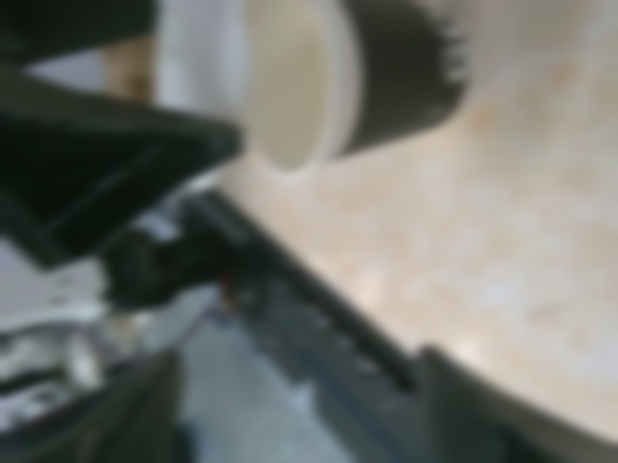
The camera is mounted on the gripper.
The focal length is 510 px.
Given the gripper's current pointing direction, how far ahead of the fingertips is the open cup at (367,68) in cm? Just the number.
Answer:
12.4
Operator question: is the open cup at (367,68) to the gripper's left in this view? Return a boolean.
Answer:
false
